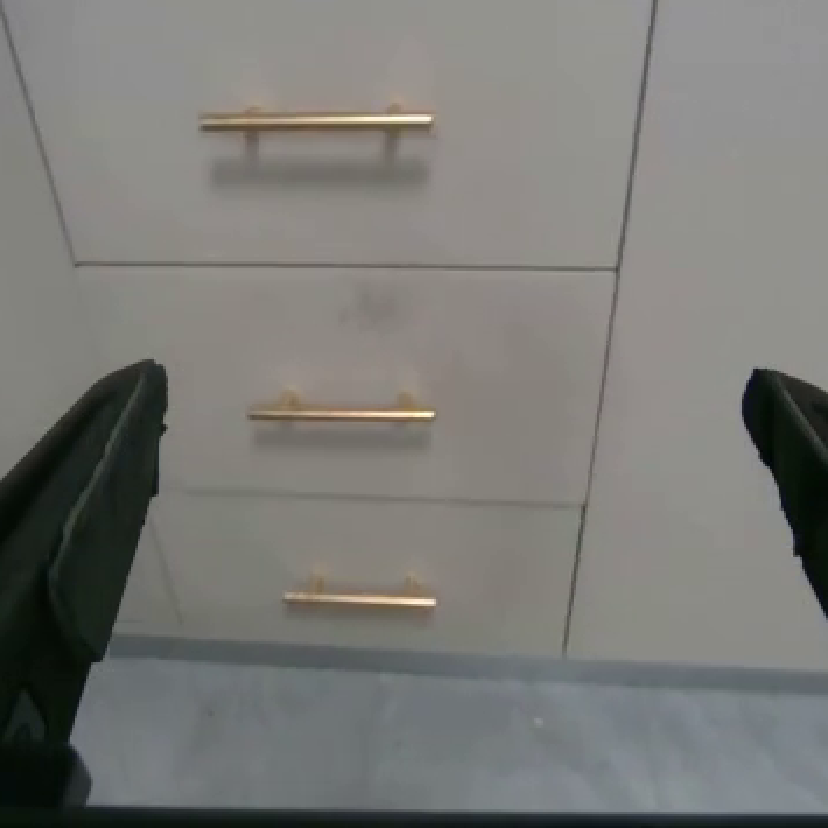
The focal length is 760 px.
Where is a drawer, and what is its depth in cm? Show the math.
Location: (493, 190)
Endpoints: (40, 128), (633, 128)
Span in the image = 633 - 40 = 593 px
Real span ≈ 41.6 cm
Distance from the camera = focal length · real span / span in the image = 760 · 41.6 / 593 = 53.3 cm
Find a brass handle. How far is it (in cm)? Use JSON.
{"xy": [285, 409], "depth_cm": 68.0}
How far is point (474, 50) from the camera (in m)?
0.498
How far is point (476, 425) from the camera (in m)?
0.683
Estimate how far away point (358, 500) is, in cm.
74.8
